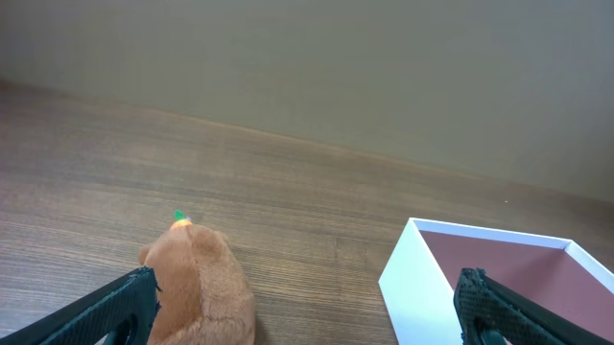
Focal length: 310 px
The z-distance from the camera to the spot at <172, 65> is 0.554 m.
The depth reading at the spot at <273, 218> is 0.391 m.
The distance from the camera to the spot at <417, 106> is 0.589 m.
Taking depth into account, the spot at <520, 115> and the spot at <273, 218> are 0.526 m apart.
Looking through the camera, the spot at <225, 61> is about 0.550 m away.
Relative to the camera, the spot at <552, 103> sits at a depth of 0.582 m.
